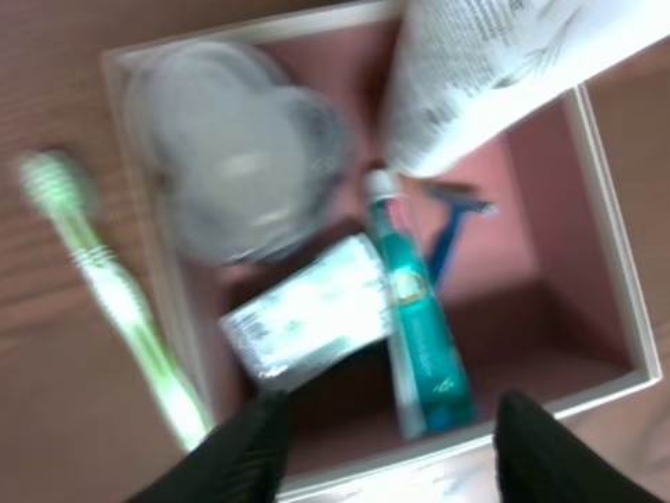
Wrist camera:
claw tip to the green toothbrush distance (millimetres)	218
finger-to-blue razor gap (millimetres)	197
distance from fingertips to the green-and-white carton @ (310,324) (millimetres)	155
fingertip distance (the teal tube @ (418,322)) (millimetres)	132
jaws-to-white tube @ (517,70) translation (millimetres)	right 38; up 63; forward 60
